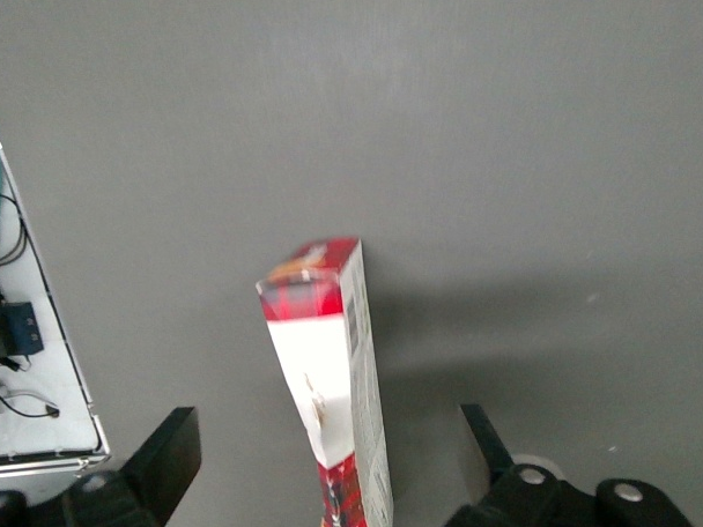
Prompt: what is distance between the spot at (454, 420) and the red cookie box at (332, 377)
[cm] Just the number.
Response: 15.4

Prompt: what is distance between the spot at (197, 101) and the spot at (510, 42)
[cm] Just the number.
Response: 20.3

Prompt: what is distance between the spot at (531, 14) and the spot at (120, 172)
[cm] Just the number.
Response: 28.9

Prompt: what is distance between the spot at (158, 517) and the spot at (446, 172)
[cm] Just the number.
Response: 23.9

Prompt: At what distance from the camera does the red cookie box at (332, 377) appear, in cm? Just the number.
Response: 21.4

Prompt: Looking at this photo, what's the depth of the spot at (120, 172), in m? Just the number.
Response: 0.322

